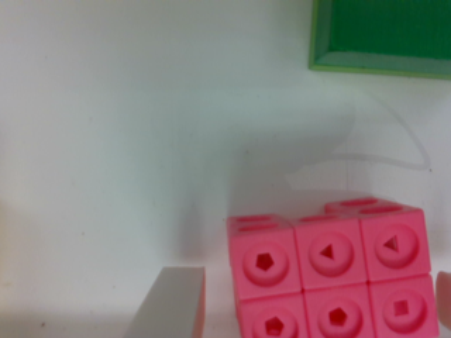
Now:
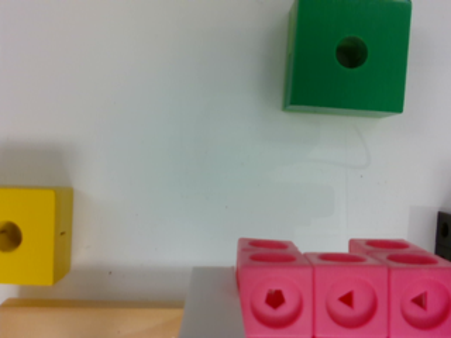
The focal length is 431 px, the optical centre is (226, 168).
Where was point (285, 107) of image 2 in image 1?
[316, 61]
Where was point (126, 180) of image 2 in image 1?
[45, 191]
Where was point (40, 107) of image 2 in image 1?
out of view
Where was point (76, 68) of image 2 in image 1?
out of view
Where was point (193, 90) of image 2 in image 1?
[159, 38]
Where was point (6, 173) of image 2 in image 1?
out of view
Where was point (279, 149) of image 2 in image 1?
[304, 137]
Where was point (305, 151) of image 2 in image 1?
[346, 139]
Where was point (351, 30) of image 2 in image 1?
out of view
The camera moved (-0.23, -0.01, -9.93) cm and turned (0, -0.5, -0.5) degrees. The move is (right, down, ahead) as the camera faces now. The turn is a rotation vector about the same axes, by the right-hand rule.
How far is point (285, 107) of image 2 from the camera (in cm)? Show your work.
Match in image 1: (316, 61)
Lens distortion: small
With the camera's turn undone = (316, 61) rotated by (0, 0.5, 0.5) degrees = (321, 62)
Shift in y = 62 − 107 = -45 px
Pixels from centre = 62 − 168 = -106 px
Depth = (focal length × move down − pixels from centre × move ahead) ÷ shift = (431 × (-0.01) − (-106) × (-9.93)) ÷ (-45) = (-4.31 − 1052.58) ÷ (-45) = -1056.89 ÷ (-45) = 23.5 cm
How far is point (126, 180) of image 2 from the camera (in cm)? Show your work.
Match in image 1: (45, 191)
Lens distortion: small
With the camera's turn undone = (45, 191) rotated by (0, 0.5, 0.5) degrees = (49, 189)
Shift in x = 49 − 126 = -77 px
Pixels from centre = 49 − 226 = -177 px
Depth = (focal length × move right − pixels from centre × move ahead) ÷ shift = (431 × (-0.23) − (-177) × (-9.93)) ÷ (-77) = (-99.13 − 1757.61) ÷ (-77) = -1856.74 ÷ (-77) = 24.1 cm
